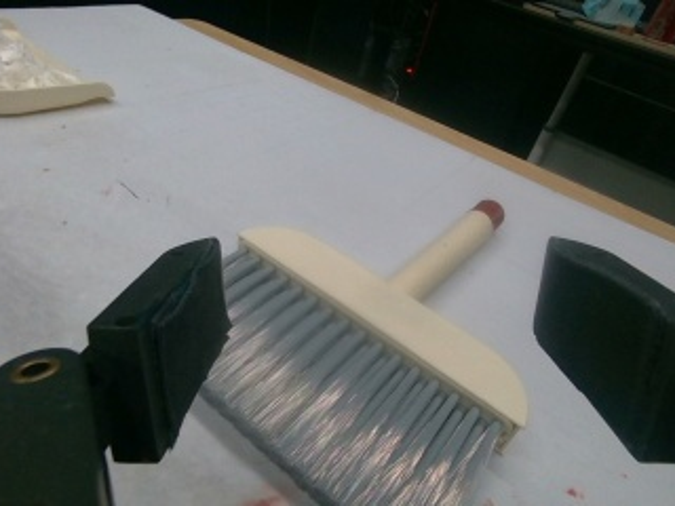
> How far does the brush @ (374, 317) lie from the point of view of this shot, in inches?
Relative to the camera, the brush @ (374, 317) sits at a depth of 8.3 in.
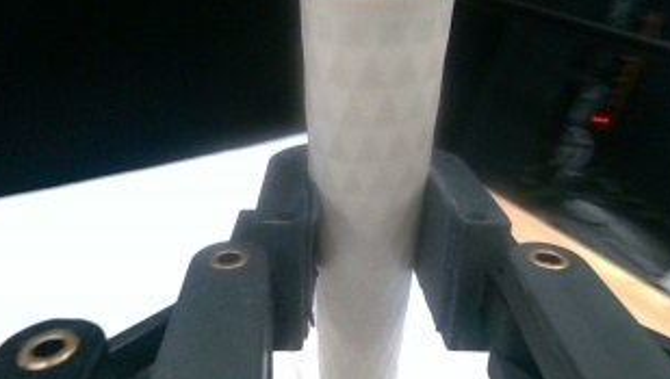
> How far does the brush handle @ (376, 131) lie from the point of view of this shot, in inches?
Relative to the camera, the brush handle @ (376, 131) sits at a depth of 3.1 in.
